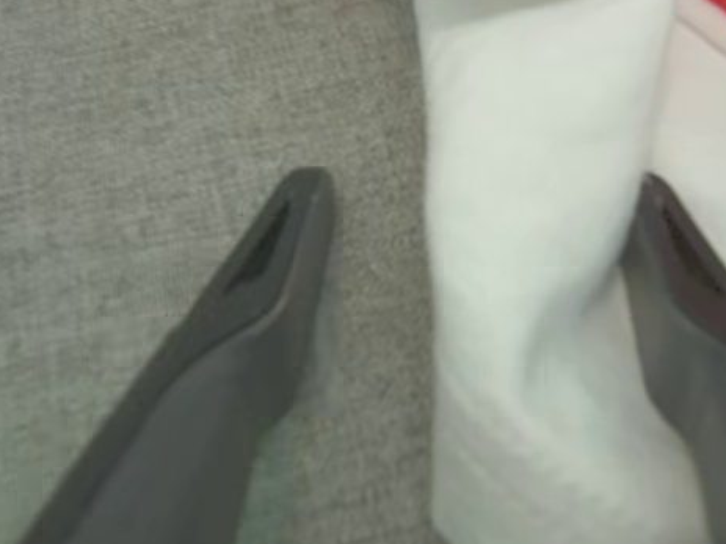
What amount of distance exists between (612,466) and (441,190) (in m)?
0.04

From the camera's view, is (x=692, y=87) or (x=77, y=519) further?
(x=692, y=87)

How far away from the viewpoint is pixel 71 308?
9.9cm

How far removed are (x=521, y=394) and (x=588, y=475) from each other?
0.01 meters

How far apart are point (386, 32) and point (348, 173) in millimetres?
24

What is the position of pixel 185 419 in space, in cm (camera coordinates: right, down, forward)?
(-1.6, 1.3, 7.5)

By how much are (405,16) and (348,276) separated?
0.137 ft

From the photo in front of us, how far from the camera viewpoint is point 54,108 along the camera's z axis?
110 millimetres

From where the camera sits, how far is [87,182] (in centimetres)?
10.5

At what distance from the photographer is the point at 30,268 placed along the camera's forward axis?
101 mm

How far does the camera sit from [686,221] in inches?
3.43

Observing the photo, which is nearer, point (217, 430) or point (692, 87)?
point (217, 430)

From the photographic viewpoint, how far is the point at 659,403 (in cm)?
8.3

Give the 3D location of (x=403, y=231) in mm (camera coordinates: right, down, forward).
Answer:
(5, -5, 98)

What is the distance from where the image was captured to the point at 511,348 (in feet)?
0.26

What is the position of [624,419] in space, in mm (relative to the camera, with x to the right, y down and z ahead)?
(28, 16, 83)

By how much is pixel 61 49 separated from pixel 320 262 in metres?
0.06

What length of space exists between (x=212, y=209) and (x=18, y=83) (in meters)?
0.04

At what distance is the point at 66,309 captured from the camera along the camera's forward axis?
99 millimetres

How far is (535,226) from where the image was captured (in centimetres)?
8.5
